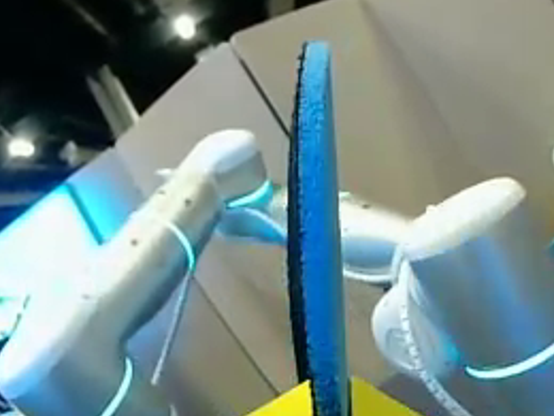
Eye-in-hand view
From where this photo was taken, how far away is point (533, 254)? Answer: Around 24.6 cm.
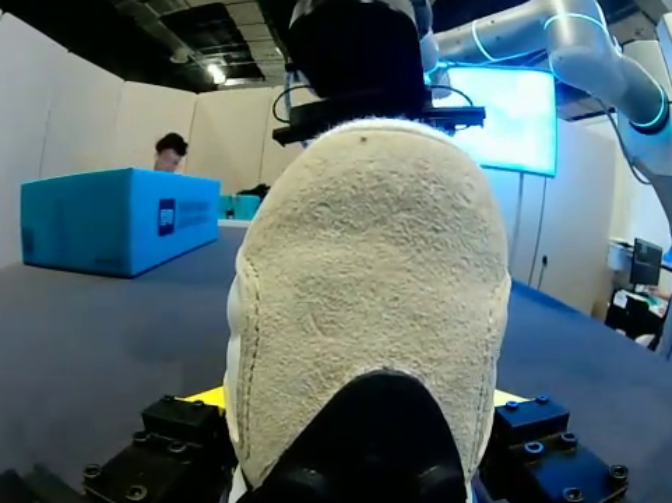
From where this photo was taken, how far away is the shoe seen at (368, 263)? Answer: Around 6.1 cm.
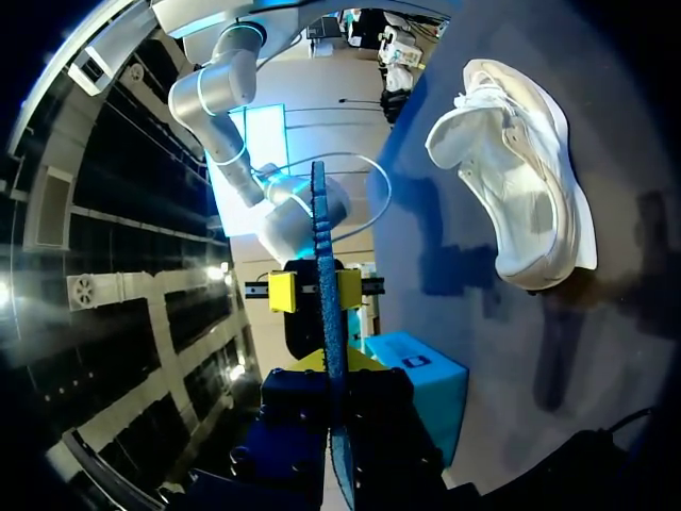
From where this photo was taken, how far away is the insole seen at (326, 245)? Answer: Around 9.7 cm.
